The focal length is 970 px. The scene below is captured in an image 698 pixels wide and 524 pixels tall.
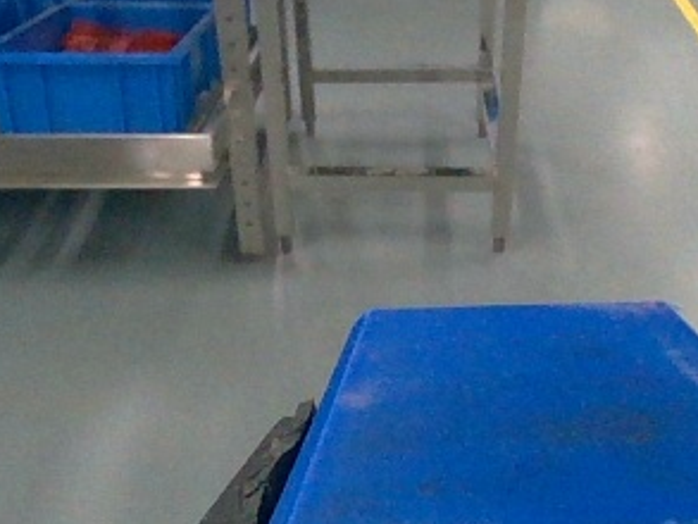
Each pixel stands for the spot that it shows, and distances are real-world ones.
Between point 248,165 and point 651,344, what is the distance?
1.908 m

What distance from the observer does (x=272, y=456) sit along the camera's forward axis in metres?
0.085

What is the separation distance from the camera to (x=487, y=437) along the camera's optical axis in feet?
0.255

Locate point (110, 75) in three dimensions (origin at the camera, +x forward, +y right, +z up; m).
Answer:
(1.766, -0.419, 0.334)

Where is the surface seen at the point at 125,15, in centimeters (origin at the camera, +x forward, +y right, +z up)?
(217.7, -48.7, 54.4)

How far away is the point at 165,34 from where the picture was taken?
213.6cm

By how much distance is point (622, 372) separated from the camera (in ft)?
0.288

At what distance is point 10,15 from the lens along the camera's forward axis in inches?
87.49

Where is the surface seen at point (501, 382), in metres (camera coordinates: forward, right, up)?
(0.088, 0.014, -0.011)

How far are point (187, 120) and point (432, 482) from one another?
1.852 m

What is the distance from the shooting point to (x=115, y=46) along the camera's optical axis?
2.096 metres

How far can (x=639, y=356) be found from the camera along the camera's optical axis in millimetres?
92

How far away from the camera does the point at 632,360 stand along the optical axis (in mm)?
91

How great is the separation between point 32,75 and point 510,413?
5.951ft

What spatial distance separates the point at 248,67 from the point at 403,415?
1.837m

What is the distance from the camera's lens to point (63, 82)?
177.5 cm
